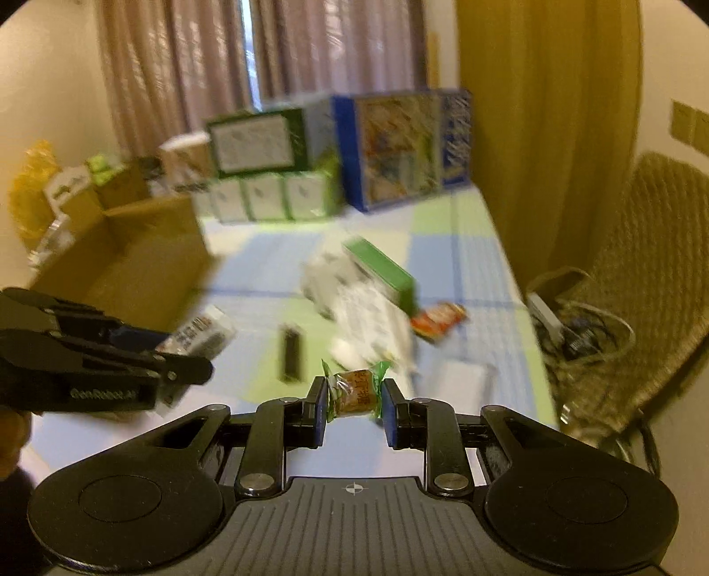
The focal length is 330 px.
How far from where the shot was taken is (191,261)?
1.576 feet

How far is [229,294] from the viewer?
47.2 centimetres

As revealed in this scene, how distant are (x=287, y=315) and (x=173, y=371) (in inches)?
10.33

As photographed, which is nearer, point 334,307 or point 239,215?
point 334,307

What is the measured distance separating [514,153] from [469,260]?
413 mm

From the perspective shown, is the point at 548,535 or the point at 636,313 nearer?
the point at 548,535

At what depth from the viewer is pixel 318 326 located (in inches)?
16.06

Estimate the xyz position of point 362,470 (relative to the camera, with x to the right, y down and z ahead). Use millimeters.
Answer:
(8, 140, 261)

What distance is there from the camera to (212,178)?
24.70 inches

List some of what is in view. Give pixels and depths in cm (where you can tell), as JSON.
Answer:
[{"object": "red packet", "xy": [439, 321], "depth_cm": 37.4}, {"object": "snack packet", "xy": [202, 335], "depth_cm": 20.7}, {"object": "small green-wrapped candy", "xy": [355, 393], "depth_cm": 13.2}, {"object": "cardboard box", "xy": [133, 262], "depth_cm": 33.3}, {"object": "green carton", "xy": [381, 275]}, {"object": "dark lighter", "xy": [290, 352], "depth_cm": 36.7}]

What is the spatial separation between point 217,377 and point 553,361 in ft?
2.414

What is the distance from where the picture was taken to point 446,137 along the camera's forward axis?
0.597 metres

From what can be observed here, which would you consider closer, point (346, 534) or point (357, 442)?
point (346, 534)

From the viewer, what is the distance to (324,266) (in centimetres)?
40.2

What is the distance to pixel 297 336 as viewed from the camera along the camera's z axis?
0.386 meters

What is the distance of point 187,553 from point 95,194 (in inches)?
58.20

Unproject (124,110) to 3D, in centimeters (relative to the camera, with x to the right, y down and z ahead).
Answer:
(-142.4, -122.3, 143.1)

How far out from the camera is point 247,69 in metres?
1.246
